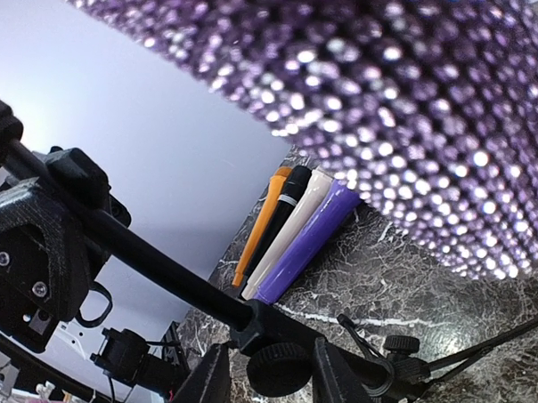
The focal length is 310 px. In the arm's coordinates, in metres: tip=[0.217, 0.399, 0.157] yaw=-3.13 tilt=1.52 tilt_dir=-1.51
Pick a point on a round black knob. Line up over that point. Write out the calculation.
Round black knob: at (280, 368)
Where the gripper would land: (271, 356)
Gap right in the image ≈ 0.002 m
Gap up in the image ≈ -0.006 m
Image right, in the arm's axes = (cos(yaw), sin(yaw)) = (cos(-3.13), sin(-3.13)) = (-1.000, -0.012)
Image up, in the arm's axes = (-sin(yaw), cos(yaw)) = (0.012, -1.000)
Move = gap right × image right + gap up × image up = 0.002 × (-1.000, -0.012) + (-0.006) × (0.012, -1.000) = (-0.002, 0.006) m
Target = tip + move = (0.217, 0.399) + (-0.002, 0.006) = (0.215, 0.405) m
Distance to move = √((-0.002)² + 0.006²) = 0.006 m
Already lined up (within 0.02 m)? 0.006 < 0.02, so yes
